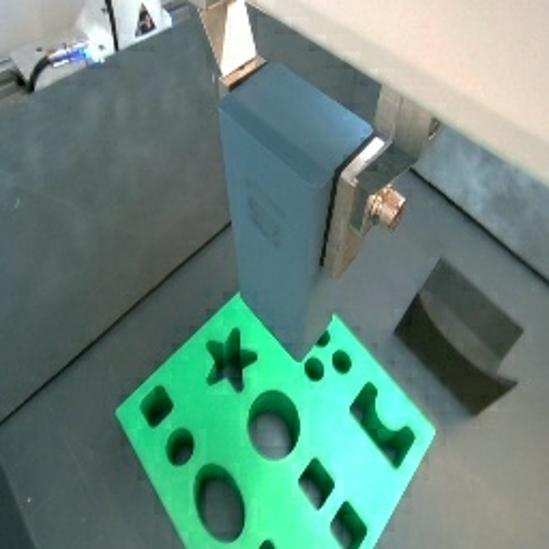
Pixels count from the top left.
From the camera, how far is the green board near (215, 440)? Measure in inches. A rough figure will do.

13in

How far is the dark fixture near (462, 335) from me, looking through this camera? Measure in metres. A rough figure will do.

0.44m

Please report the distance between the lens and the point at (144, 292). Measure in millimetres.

437mm

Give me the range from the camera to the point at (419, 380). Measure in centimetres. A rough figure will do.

42cm

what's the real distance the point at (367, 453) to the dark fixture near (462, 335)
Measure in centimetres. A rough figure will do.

21cm

